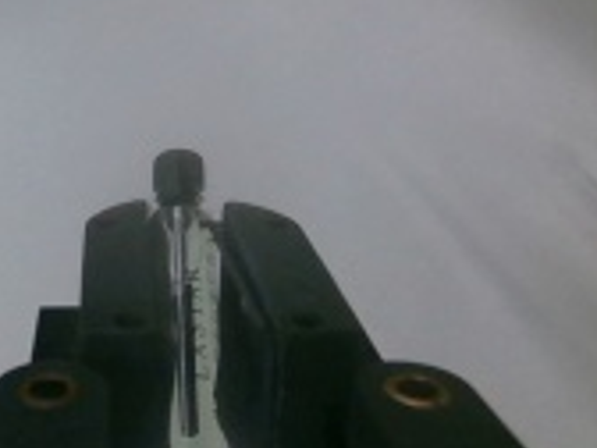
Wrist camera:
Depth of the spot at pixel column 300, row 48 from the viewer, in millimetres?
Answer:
246 millimetres
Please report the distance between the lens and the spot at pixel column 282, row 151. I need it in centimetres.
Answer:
22.6 centimetres
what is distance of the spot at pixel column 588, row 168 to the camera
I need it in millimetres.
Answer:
214 millimetres
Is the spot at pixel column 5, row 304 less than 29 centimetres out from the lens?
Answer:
yes
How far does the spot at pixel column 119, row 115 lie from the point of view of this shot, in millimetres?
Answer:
239 millimetres
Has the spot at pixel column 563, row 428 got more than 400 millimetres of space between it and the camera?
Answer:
no
